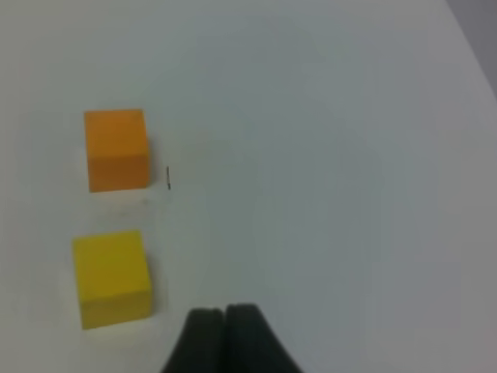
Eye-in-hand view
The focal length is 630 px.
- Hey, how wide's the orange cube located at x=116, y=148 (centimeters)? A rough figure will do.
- Close to 4 centimeters.
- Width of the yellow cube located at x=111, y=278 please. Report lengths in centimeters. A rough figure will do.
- The yellow cube located at x=111, y=278: about 4 centimeters.
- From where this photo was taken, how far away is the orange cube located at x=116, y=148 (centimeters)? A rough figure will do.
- 42 centimeters.
